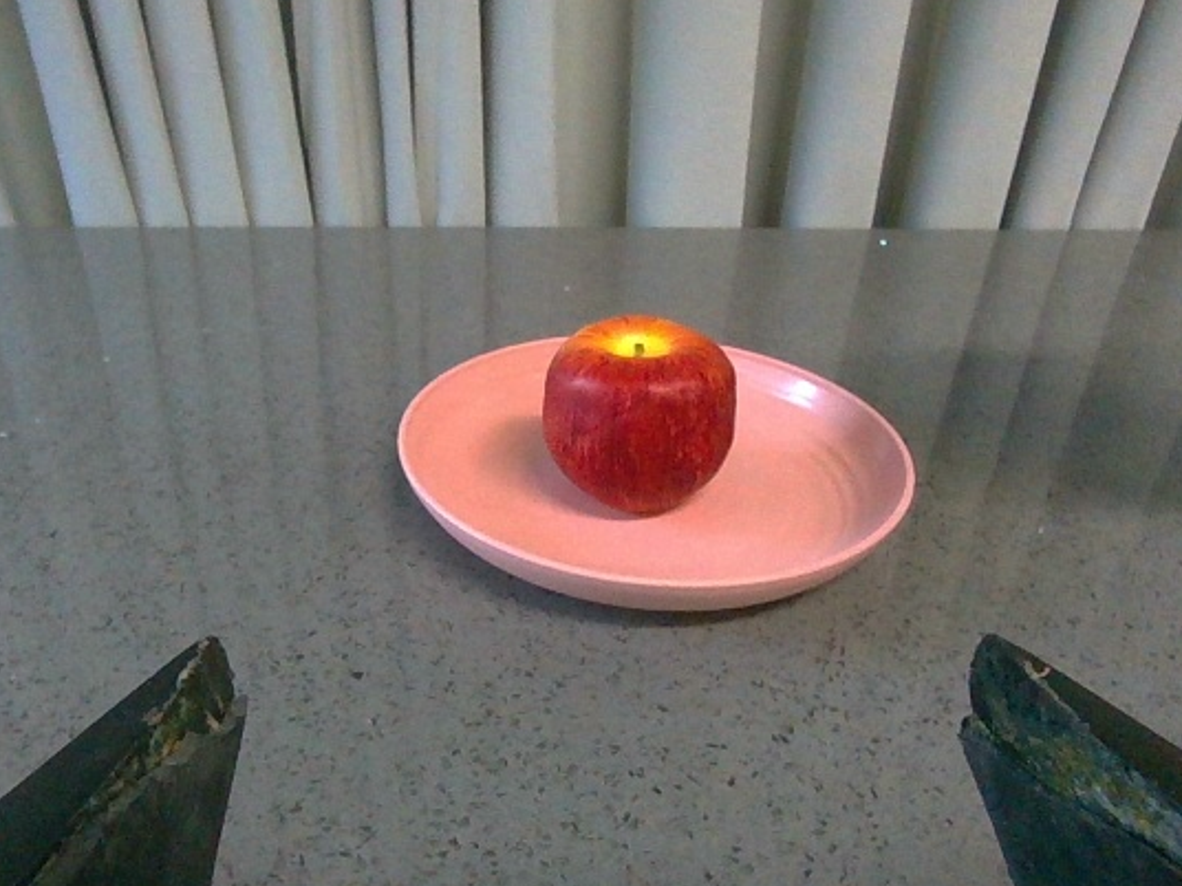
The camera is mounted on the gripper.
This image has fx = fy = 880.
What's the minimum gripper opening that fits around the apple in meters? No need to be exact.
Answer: 0.07 m
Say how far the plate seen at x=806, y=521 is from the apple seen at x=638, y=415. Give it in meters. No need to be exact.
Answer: 0.08 m
